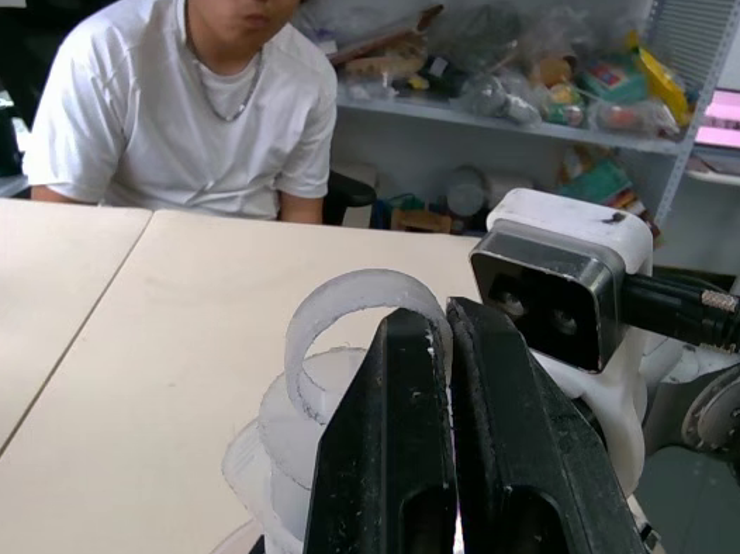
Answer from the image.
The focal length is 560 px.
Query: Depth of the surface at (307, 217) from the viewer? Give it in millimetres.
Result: 972 millimetres
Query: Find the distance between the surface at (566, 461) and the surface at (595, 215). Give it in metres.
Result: 0.100 metres
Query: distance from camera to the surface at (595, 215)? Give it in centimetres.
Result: 14.6 centimetres
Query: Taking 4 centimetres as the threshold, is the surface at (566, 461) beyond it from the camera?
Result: Yep
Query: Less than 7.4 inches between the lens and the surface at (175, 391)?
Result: Nope
